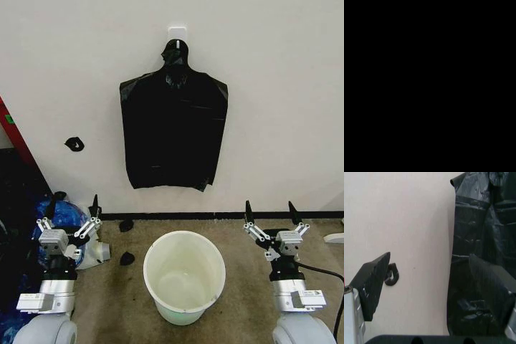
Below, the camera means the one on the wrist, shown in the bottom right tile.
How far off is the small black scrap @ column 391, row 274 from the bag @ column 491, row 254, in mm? 358
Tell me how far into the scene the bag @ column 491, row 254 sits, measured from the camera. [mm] 411
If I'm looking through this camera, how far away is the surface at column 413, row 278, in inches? 17.6
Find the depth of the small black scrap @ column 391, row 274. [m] 0.439
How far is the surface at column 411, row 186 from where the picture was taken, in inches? 16.7
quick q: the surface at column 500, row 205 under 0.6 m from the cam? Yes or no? Yes.
